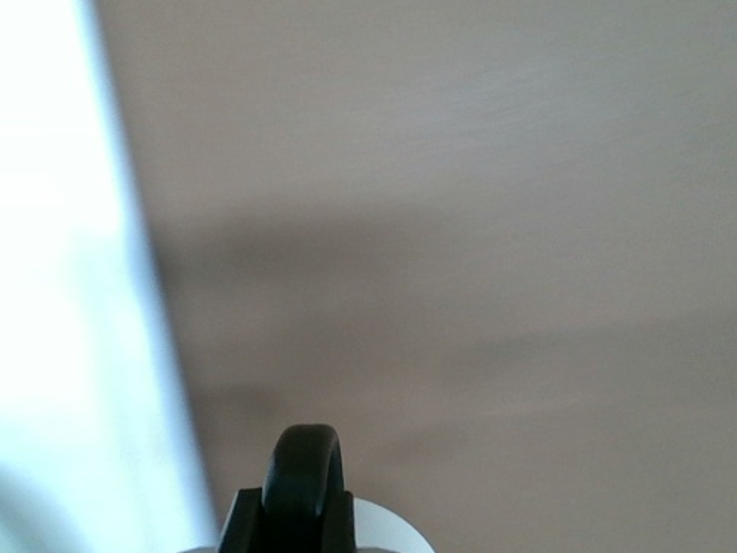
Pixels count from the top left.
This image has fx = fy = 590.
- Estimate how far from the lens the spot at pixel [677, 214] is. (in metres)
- 0.249 m
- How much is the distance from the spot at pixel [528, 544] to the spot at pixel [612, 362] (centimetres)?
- 9.5 cm
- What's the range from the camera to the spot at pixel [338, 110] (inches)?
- 9.7 in
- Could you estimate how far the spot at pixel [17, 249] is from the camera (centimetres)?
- 25.9 cm
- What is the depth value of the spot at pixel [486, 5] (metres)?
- 0.239 m
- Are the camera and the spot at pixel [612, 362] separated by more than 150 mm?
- Yes
